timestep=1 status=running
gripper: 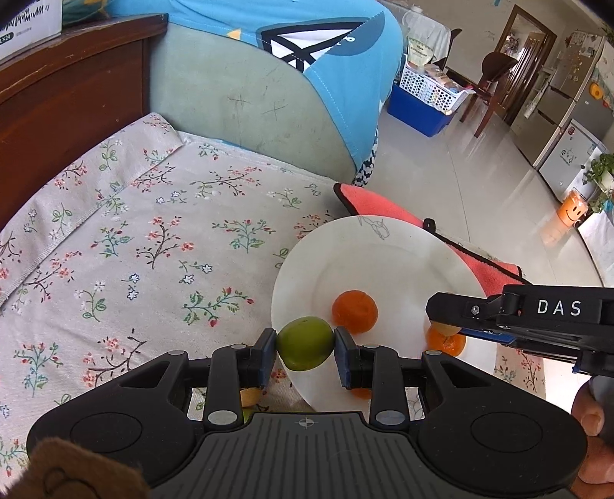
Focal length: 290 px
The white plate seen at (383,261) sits 261 mm from the camera.
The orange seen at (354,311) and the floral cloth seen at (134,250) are 192 mm apart.
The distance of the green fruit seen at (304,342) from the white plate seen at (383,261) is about 152 mm.
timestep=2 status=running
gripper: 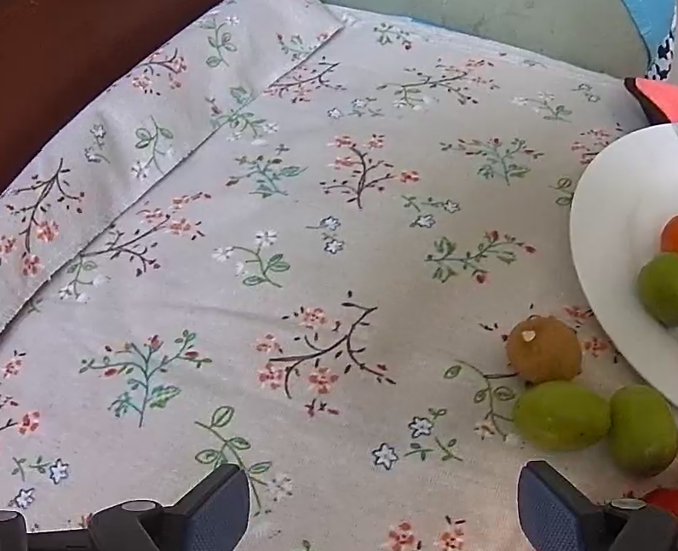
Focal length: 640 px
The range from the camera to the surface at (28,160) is 306 mm.
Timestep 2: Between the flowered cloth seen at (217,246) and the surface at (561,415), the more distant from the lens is the flowered cloth seen at (217,246).
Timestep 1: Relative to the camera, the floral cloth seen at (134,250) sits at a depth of 219 mm.
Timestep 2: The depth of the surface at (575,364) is 237 mm.
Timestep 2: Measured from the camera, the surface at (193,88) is 368 mm away.
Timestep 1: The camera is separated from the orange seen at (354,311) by 202 mm.
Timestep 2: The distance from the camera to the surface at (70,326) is 278 mm.
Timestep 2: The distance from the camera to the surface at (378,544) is 210 mm.
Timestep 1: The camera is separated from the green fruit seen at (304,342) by 133 mm.
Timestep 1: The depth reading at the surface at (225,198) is 288 mm.
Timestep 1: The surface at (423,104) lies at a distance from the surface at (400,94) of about 146 mm.
